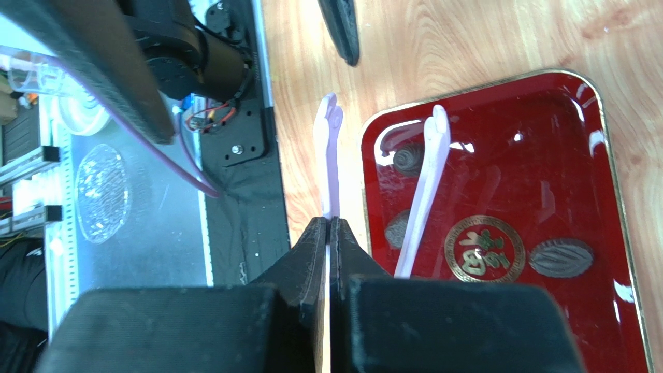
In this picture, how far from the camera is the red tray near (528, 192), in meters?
Around 0.237 meters.
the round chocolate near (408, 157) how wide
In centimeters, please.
Around 2.4 centimeters.
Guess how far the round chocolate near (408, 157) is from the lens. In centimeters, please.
Around 27.7 centimeters.
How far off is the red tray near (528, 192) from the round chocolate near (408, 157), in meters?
Around 0.091 meters.
